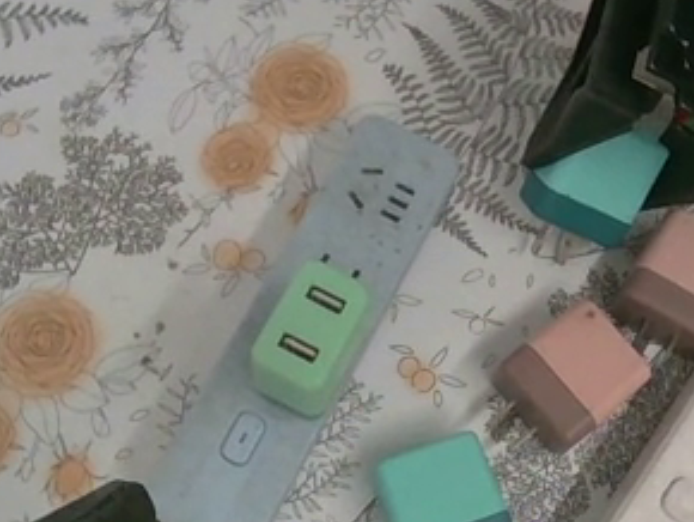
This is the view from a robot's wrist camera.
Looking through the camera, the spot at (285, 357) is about 0.292 m away.
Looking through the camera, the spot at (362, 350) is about 0.354 m away.
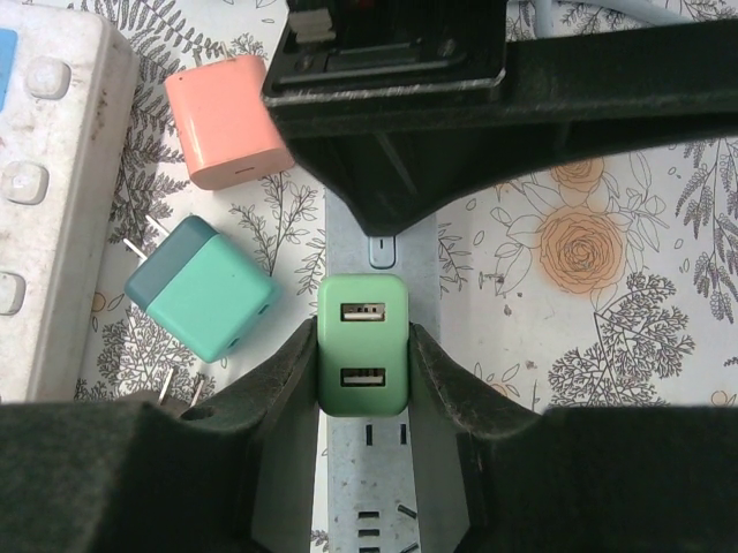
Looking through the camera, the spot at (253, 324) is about 0.186 m away.
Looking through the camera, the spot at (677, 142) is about 0.089 m away.
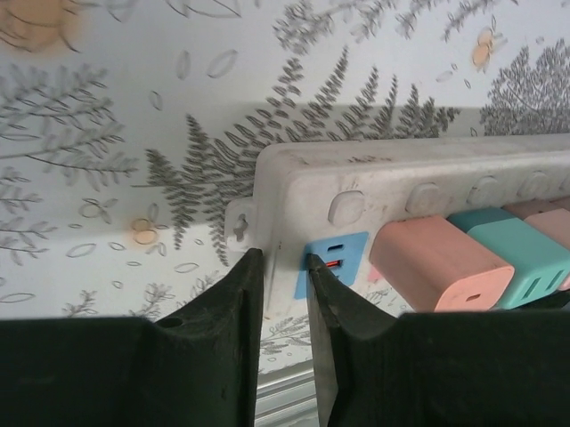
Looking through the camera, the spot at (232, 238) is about 0.166 m away.
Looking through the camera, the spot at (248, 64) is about 0.127 m away.
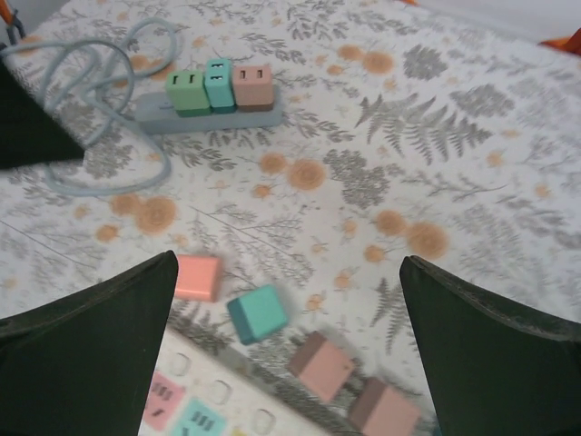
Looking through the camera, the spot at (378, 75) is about 0.463 m away.
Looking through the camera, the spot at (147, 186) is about 0.410 m away.
